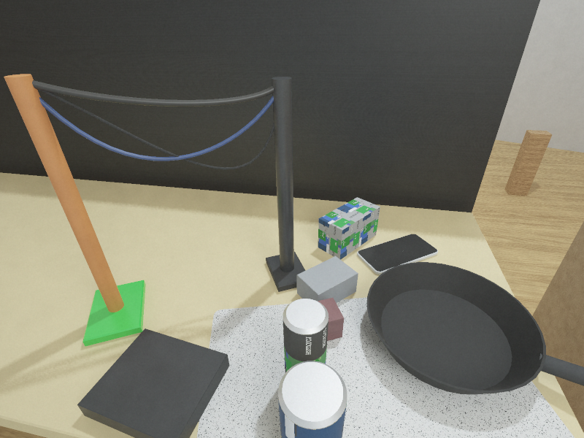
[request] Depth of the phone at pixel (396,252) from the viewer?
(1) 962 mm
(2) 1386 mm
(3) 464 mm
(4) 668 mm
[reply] 4
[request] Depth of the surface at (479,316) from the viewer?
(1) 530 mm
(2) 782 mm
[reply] 1
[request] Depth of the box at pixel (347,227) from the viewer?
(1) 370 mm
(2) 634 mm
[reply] 2
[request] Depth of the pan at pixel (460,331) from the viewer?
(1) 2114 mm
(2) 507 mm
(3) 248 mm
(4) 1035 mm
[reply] 2
